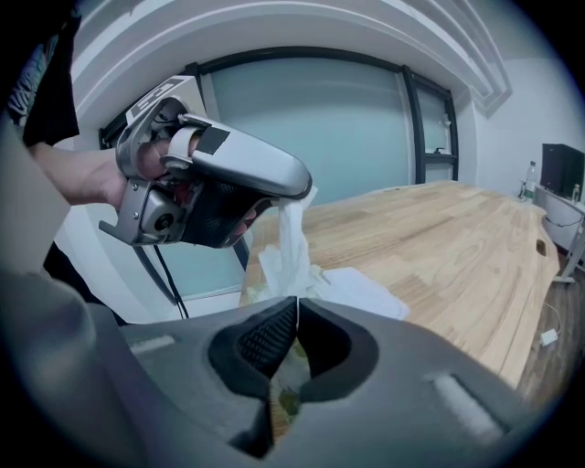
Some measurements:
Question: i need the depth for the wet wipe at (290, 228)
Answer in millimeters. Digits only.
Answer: 97

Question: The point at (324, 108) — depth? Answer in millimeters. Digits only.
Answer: 771

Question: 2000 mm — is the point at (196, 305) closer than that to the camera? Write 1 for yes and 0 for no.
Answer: 1

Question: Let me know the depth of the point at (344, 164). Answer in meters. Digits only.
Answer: 0.955

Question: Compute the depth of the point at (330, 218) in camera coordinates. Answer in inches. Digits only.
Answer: 18.0

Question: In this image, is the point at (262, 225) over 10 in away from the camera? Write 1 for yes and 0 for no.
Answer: 1

